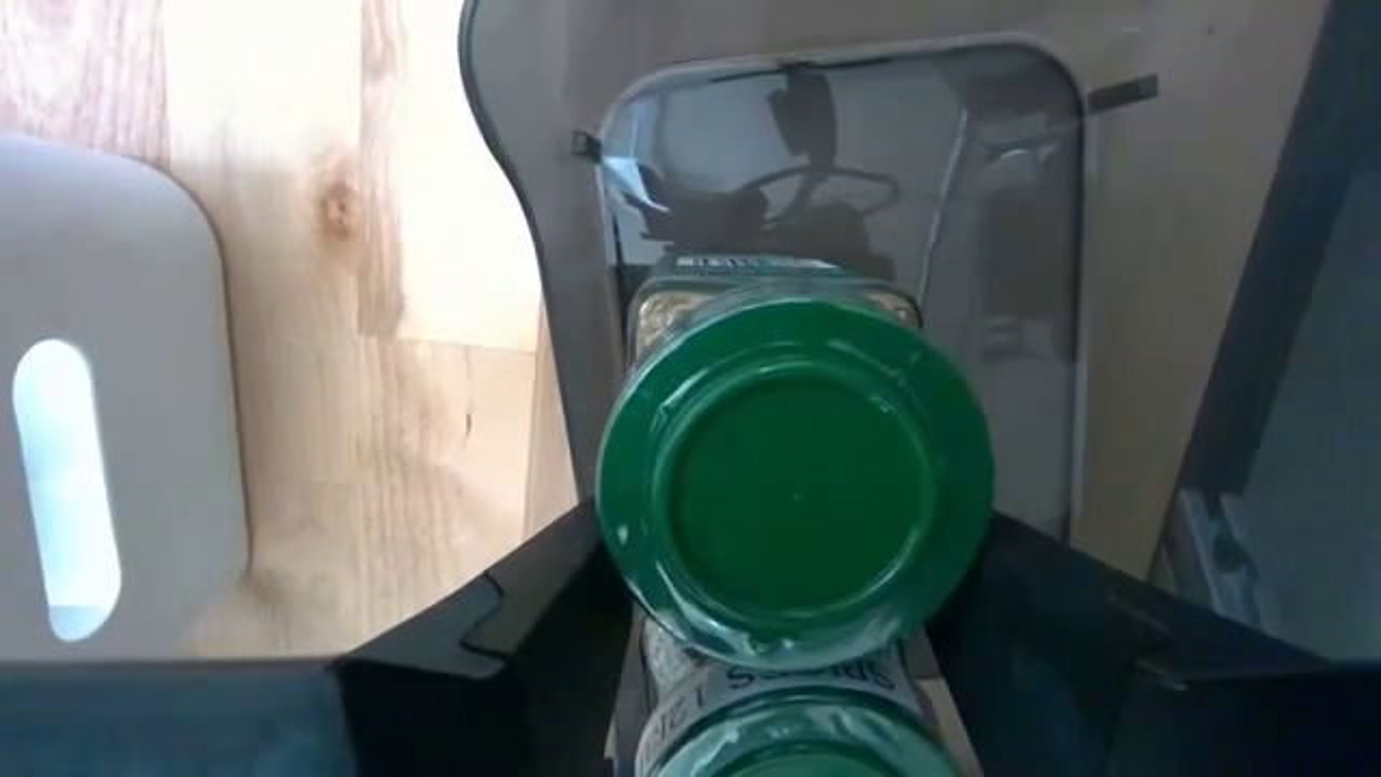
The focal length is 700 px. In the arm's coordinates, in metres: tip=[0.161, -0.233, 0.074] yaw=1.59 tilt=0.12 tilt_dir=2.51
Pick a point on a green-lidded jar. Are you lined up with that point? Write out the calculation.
Green-lidded jar: at (792, 486)
Where the gripper would land: (760, 517)
Gap right in the image ~ -0.002 m
Gap up in the image ~ 0.018 m
Image right, in the arm's axes = (cos(yaw), sin(yaw)) = (cos(1.59), sin(1.59)) = (-0.019, 1.000)
Image up, in the arm's axes = (-sin(yaw), cos(yaw)) = (-1.000, -0.019)
Move = gap right * image right + gap up * image up = -0.002 * (-0.019, 1.000) + 0.018 * (-1.000, -0.019) = (-0.018, -0.002) m
Goal = tip + move = (0.161, -0.233) + (-0.018, -0.002) = (0.143, -0.235) m
Length of the move = sqrt((-0.018)**2 + (-0.002)**2) = 0.018 m
Lined up (within 0.02 m)? 0.018 < 0.02, so yes
